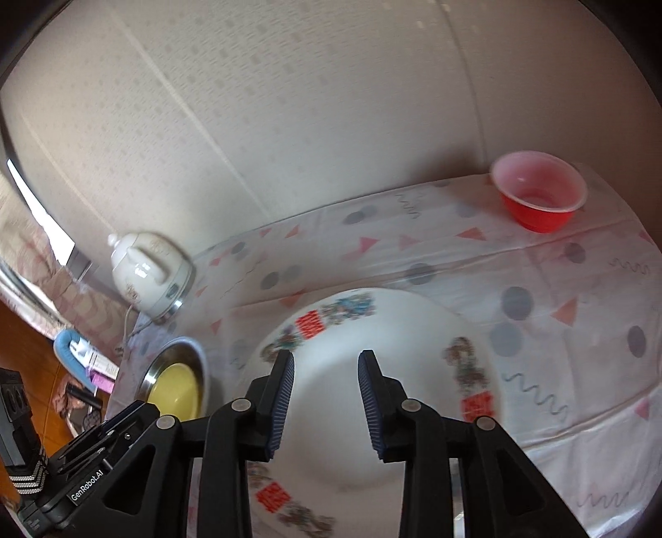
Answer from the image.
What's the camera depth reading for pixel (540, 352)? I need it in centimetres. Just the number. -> 13.7
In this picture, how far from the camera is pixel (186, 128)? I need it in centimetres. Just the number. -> 29.9
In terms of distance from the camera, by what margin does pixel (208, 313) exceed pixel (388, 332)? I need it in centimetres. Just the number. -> 18.9
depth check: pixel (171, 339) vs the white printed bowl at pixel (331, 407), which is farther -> pixel (171, 339)
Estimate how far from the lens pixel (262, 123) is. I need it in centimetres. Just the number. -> 30.4
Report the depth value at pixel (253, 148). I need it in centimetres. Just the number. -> 33.6
